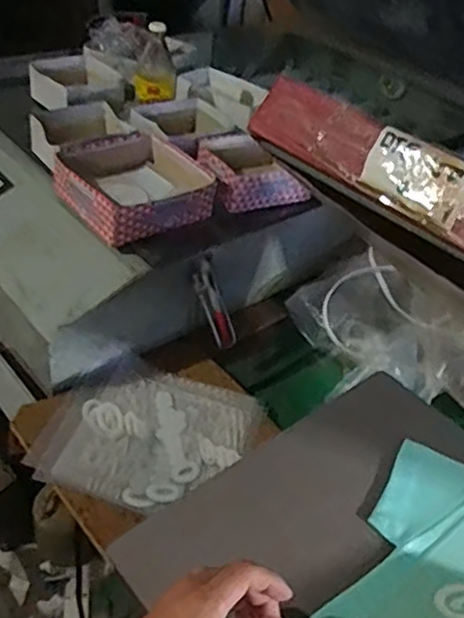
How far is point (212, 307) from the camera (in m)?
0.881
